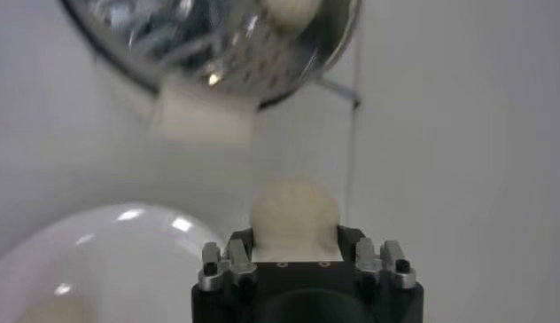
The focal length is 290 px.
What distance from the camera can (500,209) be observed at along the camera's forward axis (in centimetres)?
71.8

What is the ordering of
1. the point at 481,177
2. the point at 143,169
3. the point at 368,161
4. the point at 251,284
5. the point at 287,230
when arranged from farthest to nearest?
the point at 481,177, the point at 368,161, the point at 143,169, the point at 287,230, the point at 251,284

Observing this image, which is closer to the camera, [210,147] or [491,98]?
[210,147]

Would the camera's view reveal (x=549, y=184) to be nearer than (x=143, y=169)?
No

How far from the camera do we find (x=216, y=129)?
0.311m

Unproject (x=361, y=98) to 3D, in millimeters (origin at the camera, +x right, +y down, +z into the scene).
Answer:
(162, -123, 576)

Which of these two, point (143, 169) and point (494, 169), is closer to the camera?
point (143, 169)

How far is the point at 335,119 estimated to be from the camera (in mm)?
545

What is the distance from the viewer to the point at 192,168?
430 millimetres

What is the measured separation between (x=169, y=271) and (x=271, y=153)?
0.758 feet

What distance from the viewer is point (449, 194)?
25.89 inches

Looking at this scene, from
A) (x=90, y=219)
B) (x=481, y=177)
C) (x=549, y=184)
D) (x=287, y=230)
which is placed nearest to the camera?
(x=287, y=230)

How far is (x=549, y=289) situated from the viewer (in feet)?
2.497

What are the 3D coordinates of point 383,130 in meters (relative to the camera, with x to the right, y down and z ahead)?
(0.210, -0.062, 0.592)

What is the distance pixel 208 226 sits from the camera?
0.424 meters

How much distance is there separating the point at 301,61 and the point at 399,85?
1.220 feet

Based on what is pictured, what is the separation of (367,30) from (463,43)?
316mm

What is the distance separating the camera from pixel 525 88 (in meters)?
0.814

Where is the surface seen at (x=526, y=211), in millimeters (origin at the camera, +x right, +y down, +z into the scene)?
(651, 132, 752)

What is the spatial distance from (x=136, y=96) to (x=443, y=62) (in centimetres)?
67.1

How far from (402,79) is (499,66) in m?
0.373

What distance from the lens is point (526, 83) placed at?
2.692 feet

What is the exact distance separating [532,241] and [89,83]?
1.036 m
